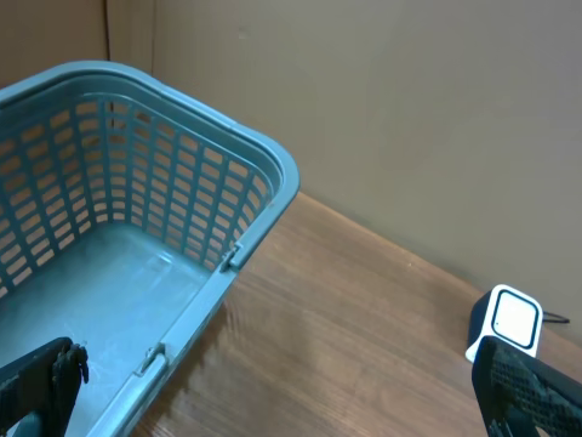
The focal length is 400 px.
The picture puts the surface at (489, 75) at a depth of 567 millimeters.
From the lens, the surface at (226, 208) is about 525 millimeters away.
The surface at (354, 56) lies at roughly 632 millimeters from the camera.
Seen from the camera, of the surface at (375, 40) and the surface at (192, 387) the further one is the surface at (375, 40).
The distance from the camera to the surface at (252, 206) is 472 millimeters.
The Euclidean distance from the surface at (192, 387) to the surface at (226, 208) measures 242 millimeters.
